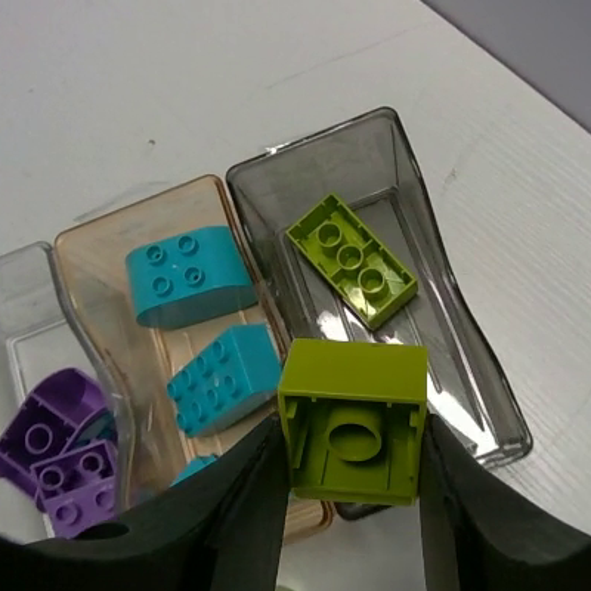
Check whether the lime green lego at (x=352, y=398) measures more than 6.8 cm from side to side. no
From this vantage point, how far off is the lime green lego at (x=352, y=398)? 12.1 cm
